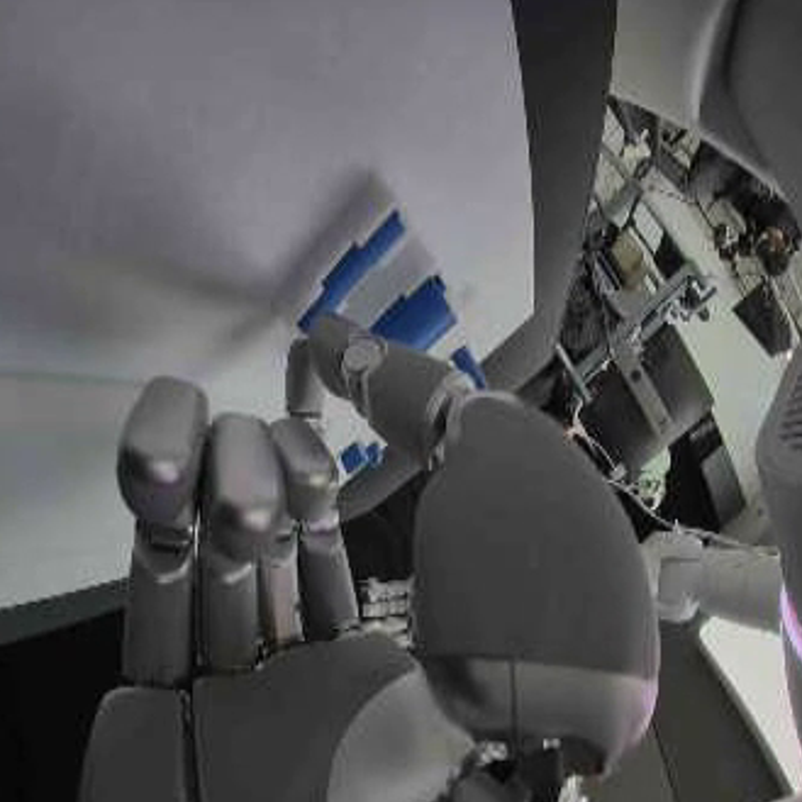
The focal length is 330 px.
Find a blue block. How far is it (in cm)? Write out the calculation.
Location: (418, 318)
Endpoints: (400, 299), (438, 337)
Span in pixels = √((438 - 400)² + (337 - 299)²) = 54 px
Real span ≈ 2.2 cm
Depth = focal length · real span / span in pixels = 330 · 2.2 / 54 = 13.4 cm
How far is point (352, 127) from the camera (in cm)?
8.2
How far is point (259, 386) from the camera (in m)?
0.162
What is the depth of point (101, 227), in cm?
6.3
